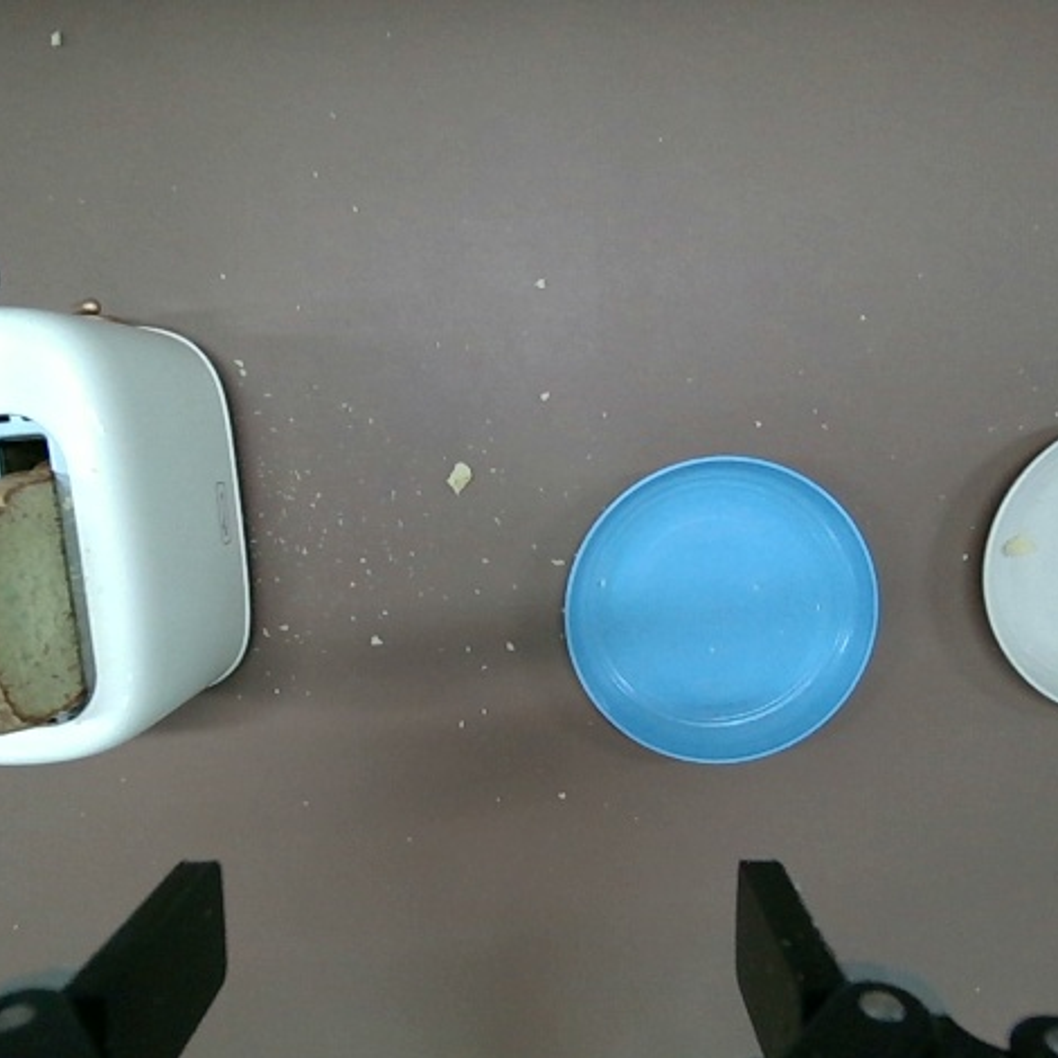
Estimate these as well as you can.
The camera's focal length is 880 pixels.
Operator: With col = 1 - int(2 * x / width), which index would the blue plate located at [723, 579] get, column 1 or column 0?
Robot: Column 0.
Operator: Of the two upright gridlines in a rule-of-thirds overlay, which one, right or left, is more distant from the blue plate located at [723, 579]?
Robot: Left.
